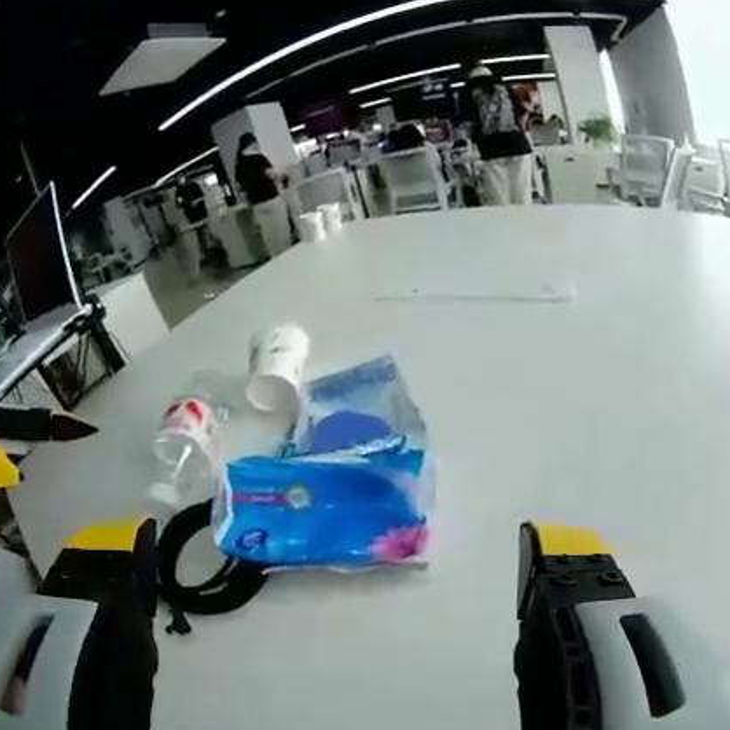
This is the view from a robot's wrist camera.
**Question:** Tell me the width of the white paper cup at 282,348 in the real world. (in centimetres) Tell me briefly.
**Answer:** The white paper cup at 282,348 is approximately 5.6 cm in width.

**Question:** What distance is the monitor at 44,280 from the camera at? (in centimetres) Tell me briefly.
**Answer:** The depth of the monitor at 44,280 is 54.4 cm.

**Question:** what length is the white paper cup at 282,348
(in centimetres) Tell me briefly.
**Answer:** The length of the white paper cup at 282,348 is about 9.5 cm.

